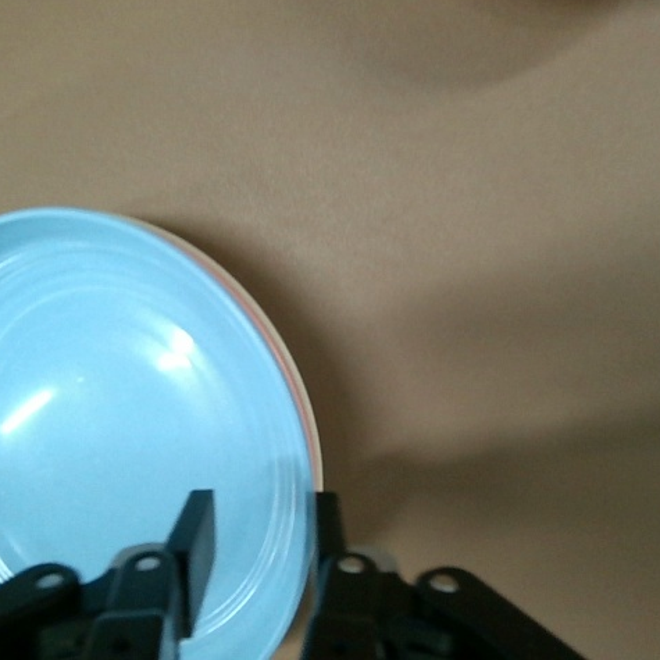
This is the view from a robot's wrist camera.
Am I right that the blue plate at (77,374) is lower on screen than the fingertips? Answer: no
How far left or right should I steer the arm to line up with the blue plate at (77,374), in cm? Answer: left by 8.4
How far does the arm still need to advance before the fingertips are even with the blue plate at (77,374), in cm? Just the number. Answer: 7.1
